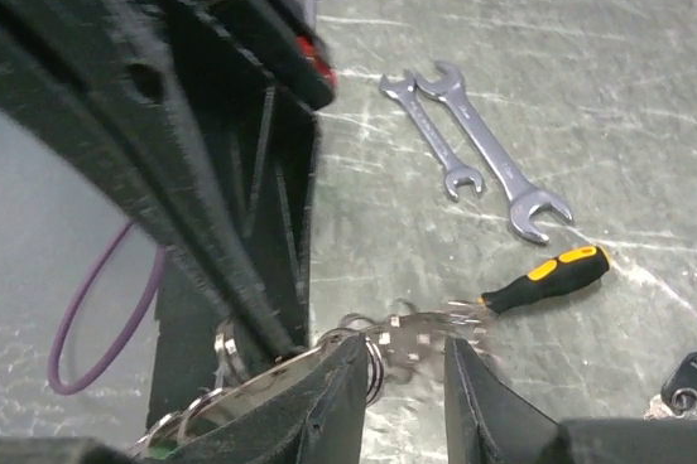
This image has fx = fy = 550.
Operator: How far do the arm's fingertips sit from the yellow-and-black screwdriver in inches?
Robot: 10.5
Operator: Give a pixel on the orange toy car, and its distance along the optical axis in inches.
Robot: not in the image
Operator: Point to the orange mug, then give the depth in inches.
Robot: orange mug not visible
